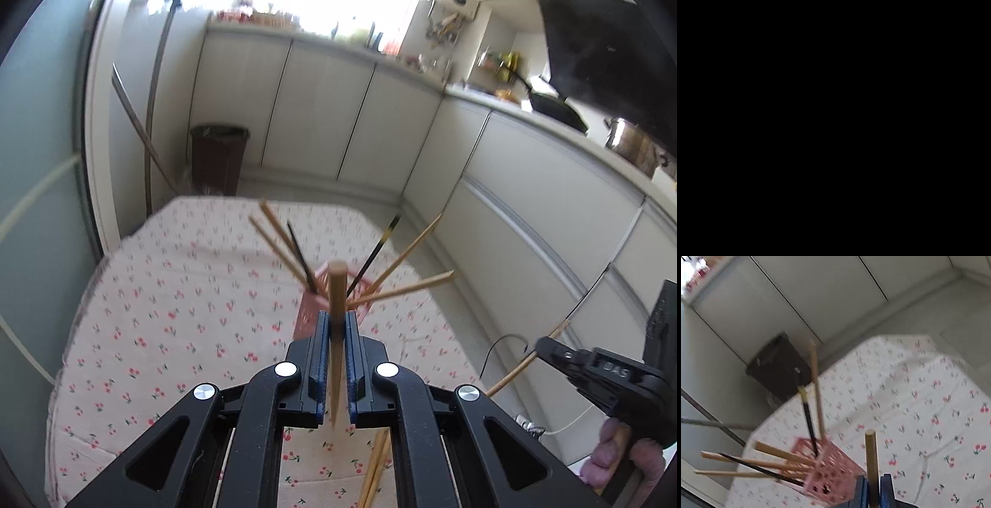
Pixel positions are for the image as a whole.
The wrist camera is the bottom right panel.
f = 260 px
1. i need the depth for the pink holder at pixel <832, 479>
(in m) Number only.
0.31
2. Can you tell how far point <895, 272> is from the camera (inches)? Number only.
47
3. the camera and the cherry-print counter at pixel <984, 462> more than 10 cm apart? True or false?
True
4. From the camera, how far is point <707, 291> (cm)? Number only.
115
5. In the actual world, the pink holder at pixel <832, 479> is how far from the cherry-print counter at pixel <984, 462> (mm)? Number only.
190
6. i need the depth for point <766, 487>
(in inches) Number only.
20
